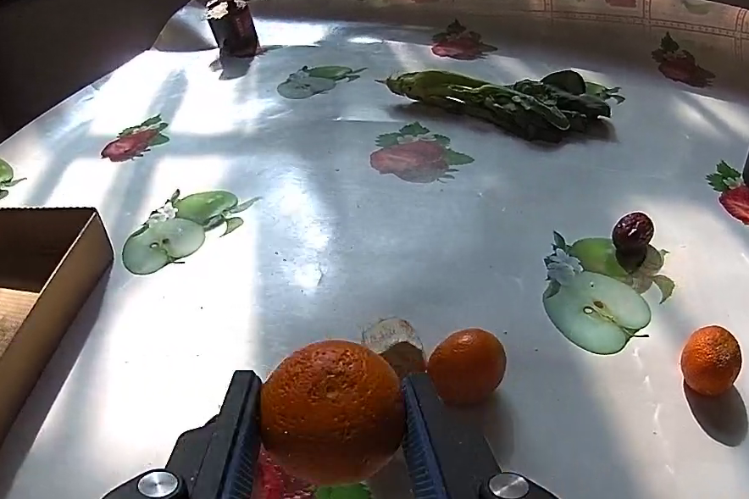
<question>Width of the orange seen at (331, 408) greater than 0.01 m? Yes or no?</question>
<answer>yes</answer>
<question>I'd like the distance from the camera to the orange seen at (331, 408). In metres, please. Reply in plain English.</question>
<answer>The depth is 0.103 m.</answer>
